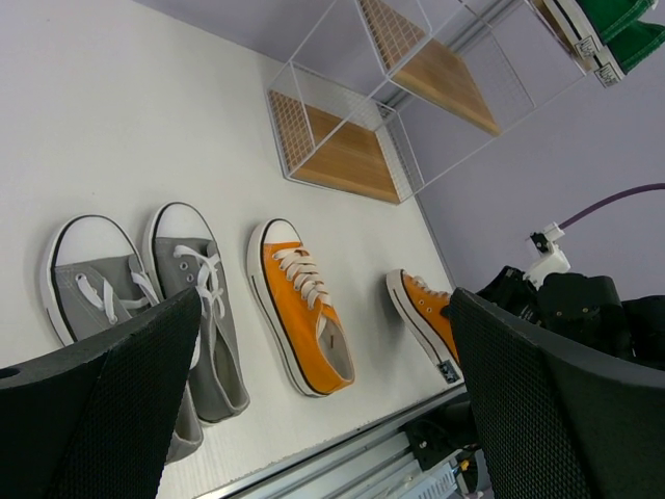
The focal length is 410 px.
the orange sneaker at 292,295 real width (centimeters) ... 9
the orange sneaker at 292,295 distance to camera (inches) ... 20
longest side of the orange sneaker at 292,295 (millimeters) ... 234
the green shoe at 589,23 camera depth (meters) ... 0.44
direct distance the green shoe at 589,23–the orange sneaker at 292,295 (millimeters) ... 459
